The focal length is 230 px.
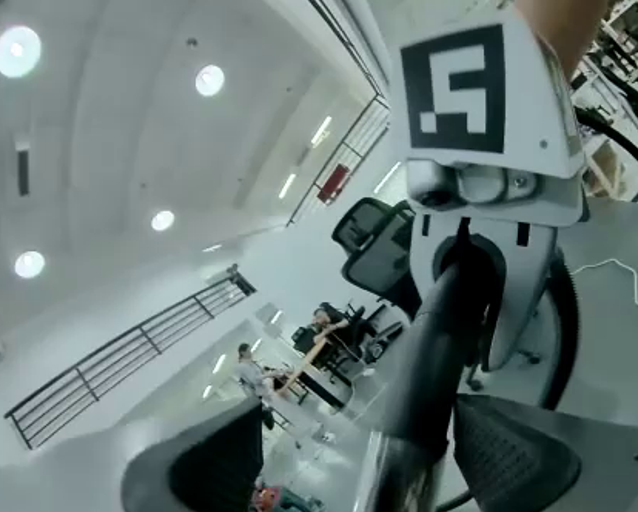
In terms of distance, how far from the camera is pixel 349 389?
304.6 cm

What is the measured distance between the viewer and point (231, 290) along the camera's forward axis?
6.70m

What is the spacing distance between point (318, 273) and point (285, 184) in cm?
604.4

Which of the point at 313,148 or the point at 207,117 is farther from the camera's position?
the point at 313,148

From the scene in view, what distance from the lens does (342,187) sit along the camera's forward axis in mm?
6616

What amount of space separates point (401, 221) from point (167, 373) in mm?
5126

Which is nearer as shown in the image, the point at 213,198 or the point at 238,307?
the point at 238,307

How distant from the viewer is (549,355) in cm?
73.8

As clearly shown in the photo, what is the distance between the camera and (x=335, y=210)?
5.13m

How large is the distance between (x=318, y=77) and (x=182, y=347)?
8.16 meters

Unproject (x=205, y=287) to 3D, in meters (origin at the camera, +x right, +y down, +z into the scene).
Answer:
(-3.103, 0.804, 6.179)

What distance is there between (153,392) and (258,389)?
2.56 metres

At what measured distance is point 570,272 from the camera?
94.1cm

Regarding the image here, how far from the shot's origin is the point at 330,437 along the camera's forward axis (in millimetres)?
2205

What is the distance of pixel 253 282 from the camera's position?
6.57m

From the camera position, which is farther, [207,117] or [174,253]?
[174,253]

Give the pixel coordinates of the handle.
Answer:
(446, 329)

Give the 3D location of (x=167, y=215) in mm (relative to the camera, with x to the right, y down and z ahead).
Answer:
(-3514, -989, 5100)
